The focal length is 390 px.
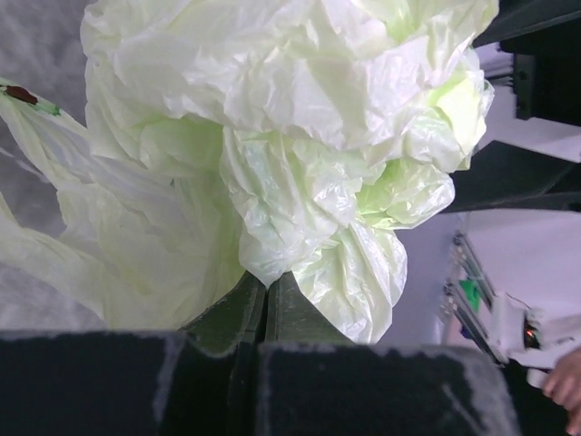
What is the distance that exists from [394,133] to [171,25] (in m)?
0.064

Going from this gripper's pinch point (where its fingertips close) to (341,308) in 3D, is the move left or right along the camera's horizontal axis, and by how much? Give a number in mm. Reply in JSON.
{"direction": "right", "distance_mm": 25}

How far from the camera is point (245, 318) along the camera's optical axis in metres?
0.087

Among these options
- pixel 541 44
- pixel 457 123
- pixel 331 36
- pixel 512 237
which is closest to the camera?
pixel 331 36

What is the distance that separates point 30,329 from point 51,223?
0.234 ft

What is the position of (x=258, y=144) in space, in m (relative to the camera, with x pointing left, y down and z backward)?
(0.009, -0.020, -0.106)

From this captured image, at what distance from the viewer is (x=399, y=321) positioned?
649 mm

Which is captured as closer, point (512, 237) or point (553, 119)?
point (553, 119)

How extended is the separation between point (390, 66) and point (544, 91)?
7.18 inches

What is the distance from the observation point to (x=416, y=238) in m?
0.710

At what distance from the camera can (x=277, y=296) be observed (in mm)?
102

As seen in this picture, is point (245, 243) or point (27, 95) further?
point (27, 95)

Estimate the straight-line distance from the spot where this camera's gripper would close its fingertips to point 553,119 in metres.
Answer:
0.203

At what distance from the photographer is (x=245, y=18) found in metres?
0.096

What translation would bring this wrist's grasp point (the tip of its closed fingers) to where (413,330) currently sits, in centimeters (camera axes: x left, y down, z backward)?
(-22.3, 17.9, -53.8)

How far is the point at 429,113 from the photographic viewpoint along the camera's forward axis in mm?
120

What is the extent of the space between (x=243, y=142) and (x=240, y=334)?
0.169 ft

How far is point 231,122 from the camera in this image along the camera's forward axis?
99mm

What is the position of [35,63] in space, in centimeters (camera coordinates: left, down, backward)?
(17.5, -10.6, -26.7)

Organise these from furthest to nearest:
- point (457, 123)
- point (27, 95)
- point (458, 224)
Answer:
point (458, 224)
point (27, 95)
point (457, 123)

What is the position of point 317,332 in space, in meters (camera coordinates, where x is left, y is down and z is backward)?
(-0.005, 0.023, -0.080)

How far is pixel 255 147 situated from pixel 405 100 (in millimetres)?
42

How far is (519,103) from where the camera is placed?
24.3 centimetres

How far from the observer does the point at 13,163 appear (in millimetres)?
255

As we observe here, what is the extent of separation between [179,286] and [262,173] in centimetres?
7.2

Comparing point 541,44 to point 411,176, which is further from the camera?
point 541,44

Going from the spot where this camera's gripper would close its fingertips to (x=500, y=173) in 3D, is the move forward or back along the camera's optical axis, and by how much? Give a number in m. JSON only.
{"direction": "forward", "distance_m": 0.081}
